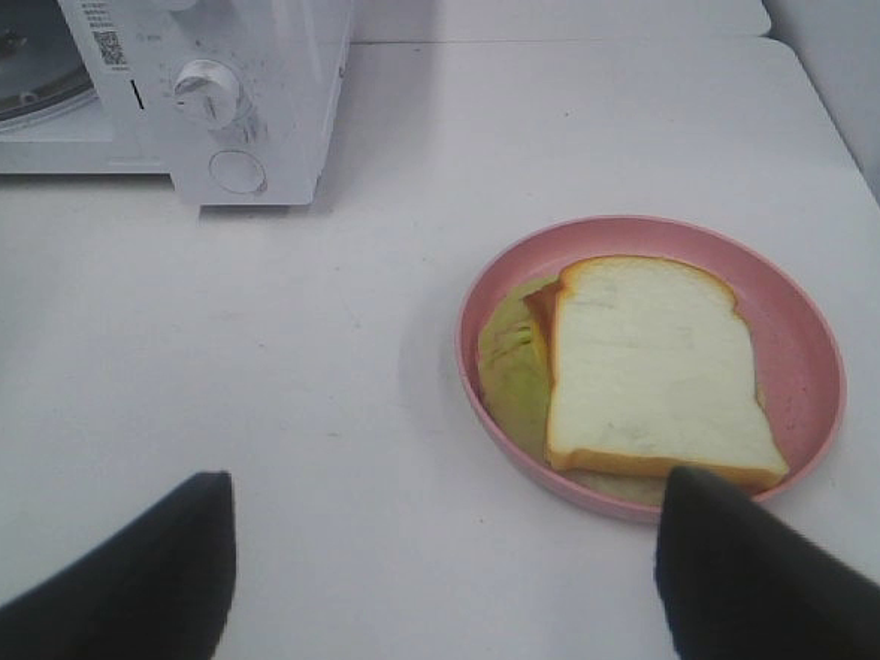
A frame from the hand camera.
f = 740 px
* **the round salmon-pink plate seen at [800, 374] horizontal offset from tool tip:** Right: 206 millimetres
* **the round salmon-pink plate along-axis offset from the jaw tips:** 282 millimetres
